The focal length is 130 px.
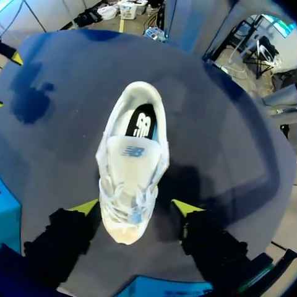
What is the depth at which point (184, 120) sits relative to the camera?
284 mm

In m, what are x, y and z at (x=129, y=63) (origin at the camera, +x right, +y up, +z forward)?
(-0.044, 0.224, 0.290)

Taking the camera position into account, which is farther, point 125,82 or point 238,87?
point 238,87

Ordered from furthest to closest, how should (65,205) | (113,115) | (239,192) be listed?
1. (239,192)
2. (65,205)
3. (113,115)

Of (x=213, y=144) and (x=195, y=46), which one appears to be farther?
(x=195, y=46)

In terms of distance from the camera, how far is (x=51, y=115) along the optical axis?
0.860 ft

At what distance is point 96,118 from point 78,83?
0.399ft

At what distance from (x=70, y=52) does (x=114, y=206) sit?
0.460 metres

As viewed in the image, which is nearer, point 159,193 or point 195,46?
point 159,193

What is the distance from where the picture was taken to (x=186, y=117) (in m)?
0.286

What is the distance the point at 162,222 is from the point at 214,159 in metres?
0.189

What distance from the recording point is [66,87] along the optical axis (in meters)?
0.272

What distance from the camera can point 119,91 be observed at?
280mm

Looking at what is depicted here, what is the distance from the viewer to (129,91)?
0.169 metres

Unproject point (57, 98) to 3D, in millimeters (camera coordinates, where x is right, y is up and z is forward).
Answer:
(-238, 136, 267)

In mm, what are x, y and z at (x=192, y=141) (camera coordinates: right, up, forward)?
(98, 16, 282)

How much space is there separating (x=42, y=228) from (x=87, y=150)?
0.281 m

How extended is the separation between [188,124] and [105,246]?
0.354 metres

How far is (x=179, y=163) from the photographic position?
275 mm

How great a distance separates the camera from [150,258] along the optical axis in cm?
24.6

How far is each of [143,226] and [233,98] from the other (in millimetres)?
396

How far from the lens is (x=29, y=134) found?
9.91 inches

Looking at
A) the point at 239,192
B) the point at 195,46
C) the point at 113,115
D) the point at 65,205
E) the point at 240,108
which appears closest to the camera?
the point at 113,115
